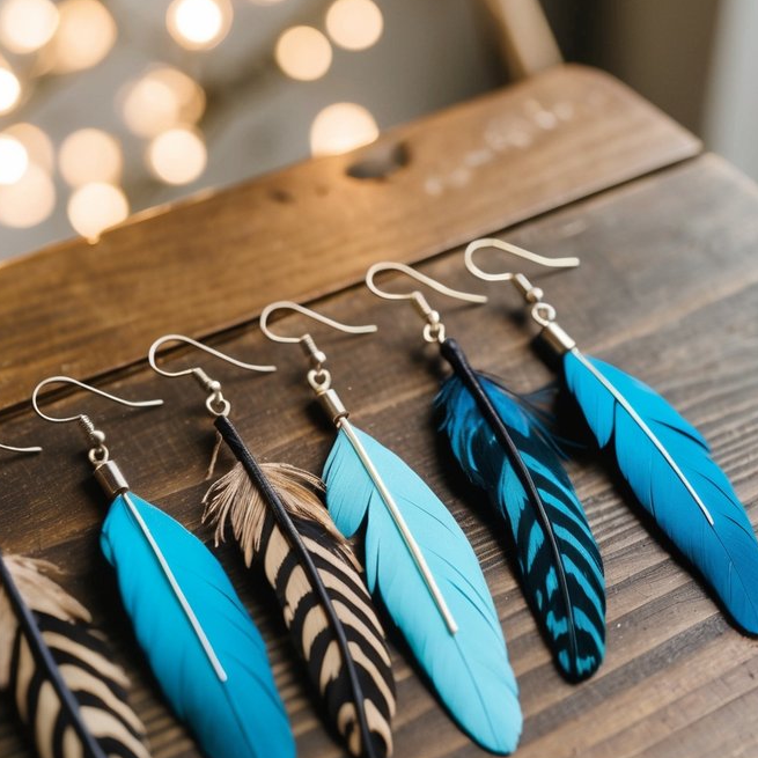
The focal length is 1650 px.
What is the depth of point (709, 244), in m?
0.300
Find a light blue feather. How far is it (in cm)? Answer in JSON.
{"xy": [407, 593], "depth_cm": 25.3}
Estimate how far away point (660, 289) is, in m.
0.293
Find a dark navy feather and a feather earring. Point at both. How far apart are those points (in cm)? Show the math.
Dark navy feather: pixel (531, 512), depth: about 26.0 cm
Feather earring: pixel (59, 687), depth: about 23.8 cm
Offset in the image plane: about 7.5 cm
Depth offset = 26.0 - 23.8 = 2.2 cm
Total distance = sqrt(offset in the image plane^2 + depth offset^2) = sqrt(7.5^2 + 2.2^2) = 7.8 cm
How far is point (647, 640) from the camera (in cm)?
24.9
